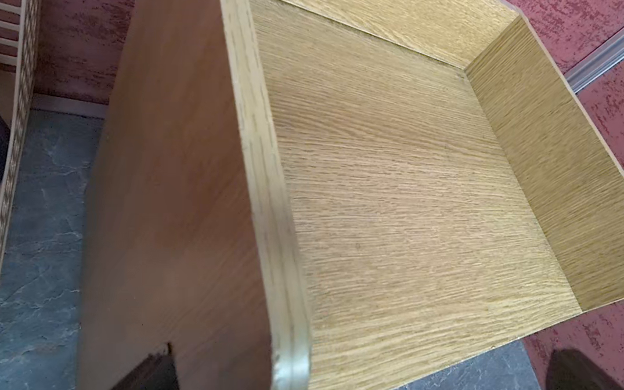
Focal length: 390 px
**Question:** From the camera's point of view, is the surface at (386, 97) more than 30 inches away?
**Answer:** No.

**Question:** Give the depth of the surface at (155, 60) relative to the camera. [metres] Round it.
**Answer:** 0.21

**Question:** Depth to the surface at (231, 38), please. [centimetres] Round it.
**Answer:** 12

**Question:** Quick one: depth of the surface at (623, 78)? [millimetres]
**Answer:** 643

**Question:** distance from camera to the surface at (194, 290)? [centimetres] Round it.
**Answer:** 13

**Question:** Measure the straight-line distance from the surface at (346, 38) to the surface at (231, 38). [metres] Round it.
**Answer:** 0.21

